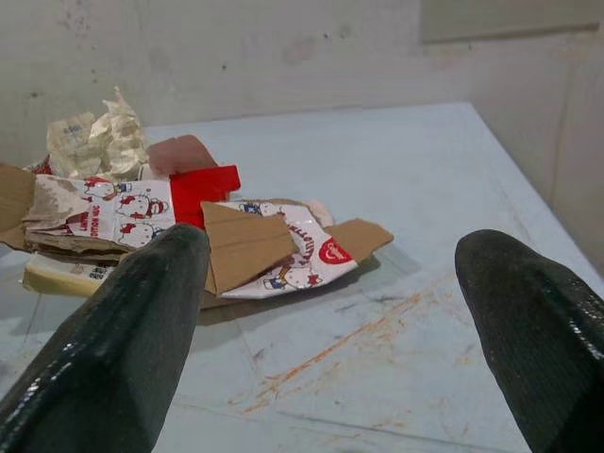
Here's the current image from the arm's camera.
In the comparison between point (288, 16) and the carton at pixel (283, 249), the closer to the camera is the carton at pixel (283, 249).
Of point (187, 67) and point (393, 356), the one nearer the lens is point (393, 356).
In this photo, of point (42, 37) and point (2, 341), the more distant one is point (42, 37).
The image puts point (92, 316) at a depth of 0.06 meters.
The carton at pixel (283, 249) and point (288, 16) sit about 0.73 meters from each other.
